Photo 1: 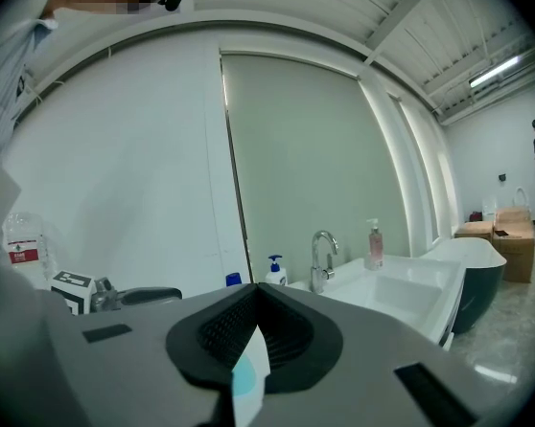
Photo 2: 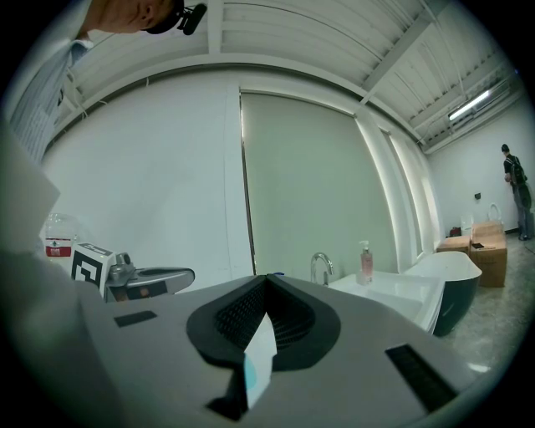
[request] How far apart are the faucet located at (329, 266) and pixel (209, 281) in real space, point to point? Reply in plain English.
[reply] Approximately 20.0 in.
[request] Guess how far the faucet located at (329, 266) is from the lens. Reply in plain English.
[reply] Depth: 17.7 in.
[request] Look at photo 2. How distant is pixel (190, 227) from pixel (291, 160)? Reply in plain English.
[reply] 31.2 in
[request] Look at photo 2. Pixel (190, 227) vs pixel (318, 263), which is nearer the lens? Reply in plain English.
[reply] Should be pixel (190, 227).
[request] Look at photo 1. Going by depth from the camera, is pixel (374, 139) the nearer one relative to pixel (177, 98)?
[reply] Nope
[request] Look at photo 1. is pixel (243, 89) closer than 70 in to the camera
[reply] Yep
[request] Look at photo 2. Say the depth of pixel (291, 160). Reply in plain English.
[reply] I'd estimate 35.4 in.
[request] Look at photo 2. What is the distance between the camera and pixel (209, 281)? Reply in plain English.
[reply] About 19.1 in from the camera.
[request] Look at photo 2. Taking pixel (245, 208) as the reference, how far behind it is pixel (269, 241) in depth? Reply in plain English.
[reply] Pixel (269, 241) sits 6.1 in further back.
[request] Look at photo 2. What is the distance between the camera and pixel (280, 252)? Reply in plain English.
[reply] It's 29.2 in away.
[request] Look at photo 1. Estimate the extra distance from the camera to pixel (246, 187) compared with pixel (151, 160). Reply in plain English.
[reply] Looks like 10.0 in.
